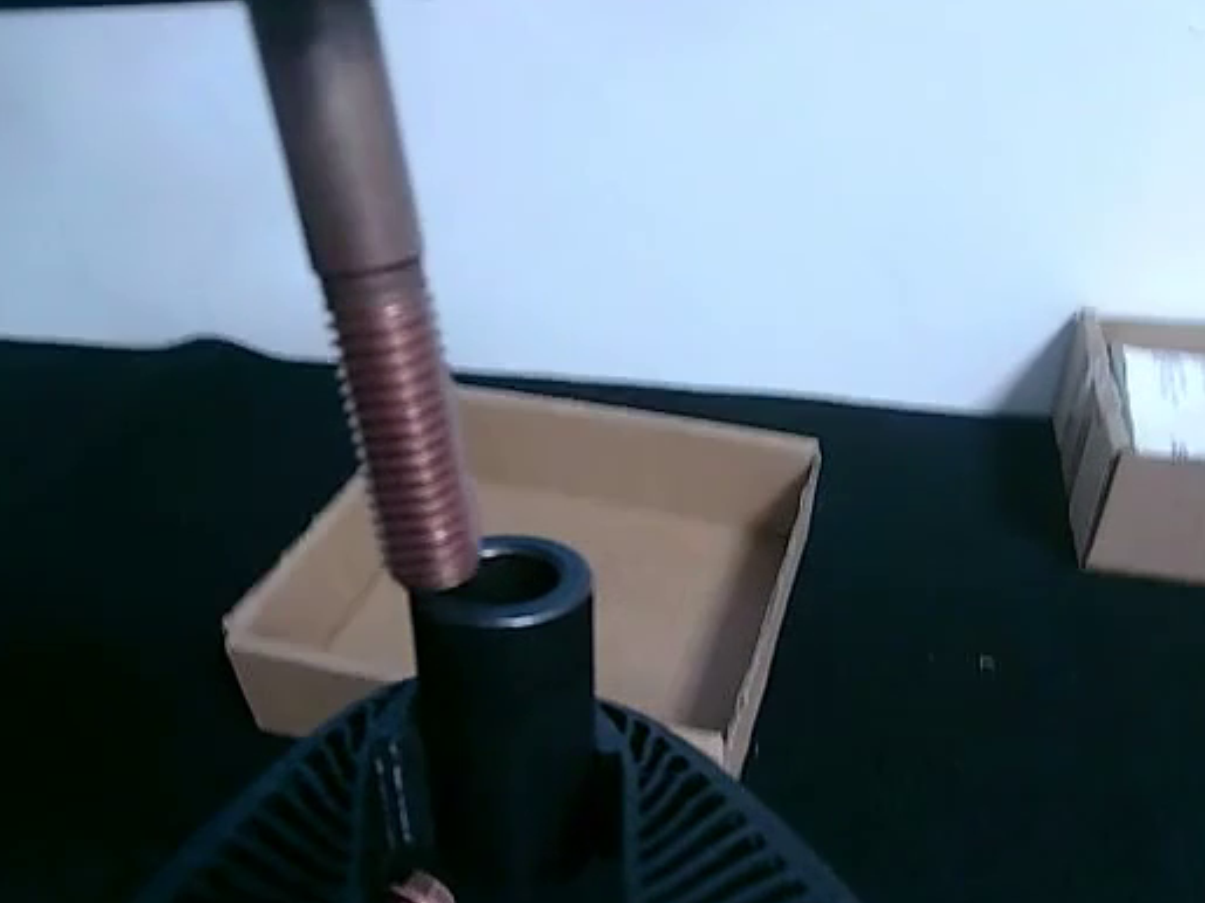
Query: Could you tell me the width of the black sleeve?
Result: That'd be about 19mm.
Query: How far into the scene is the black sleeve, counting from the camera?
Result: I'd say 108mm.
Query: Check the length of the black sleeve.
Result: Around 39mm long.
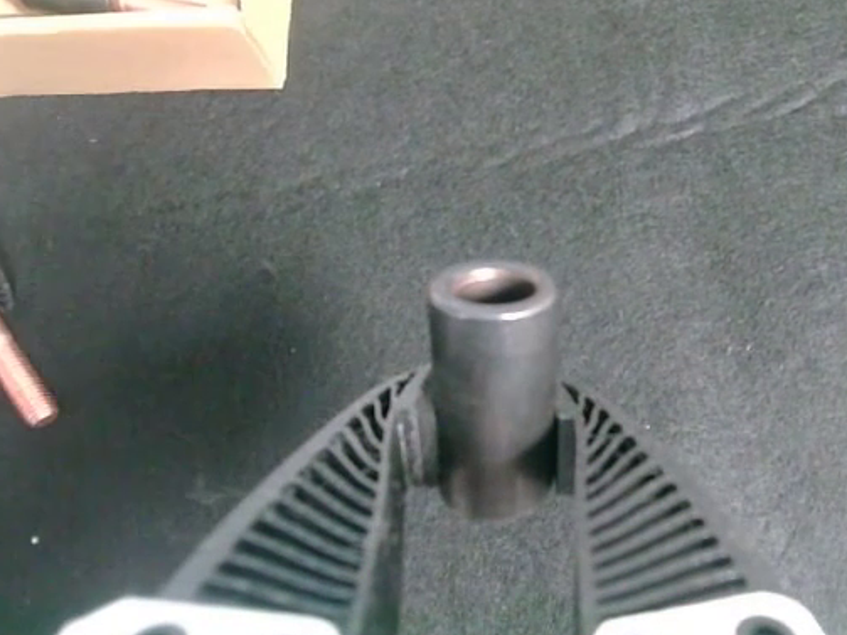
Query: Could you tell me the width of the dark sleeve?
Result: That'd be about 20mm.
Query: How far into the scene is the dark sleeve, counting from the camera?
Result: I'd say 113mm.
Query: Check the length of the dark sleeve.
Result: Around 42mm long.
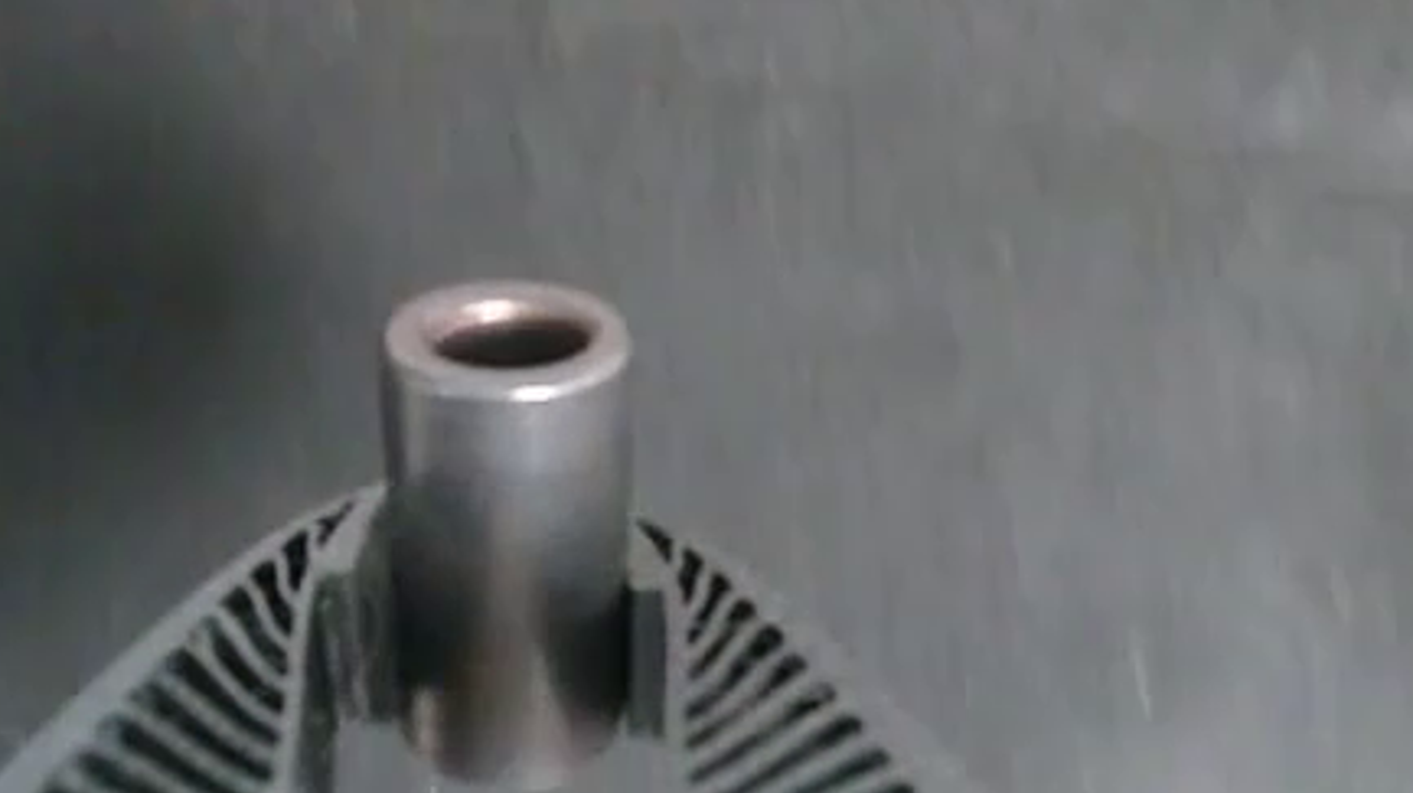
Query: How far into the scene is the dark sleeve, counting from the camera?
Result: I'd say 114mm.
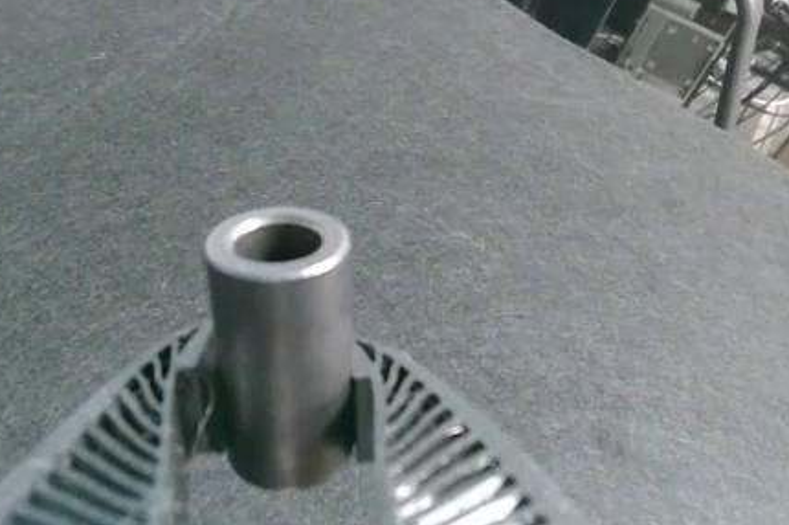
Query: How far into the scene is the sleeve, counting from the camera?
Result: I'd say 104mm.
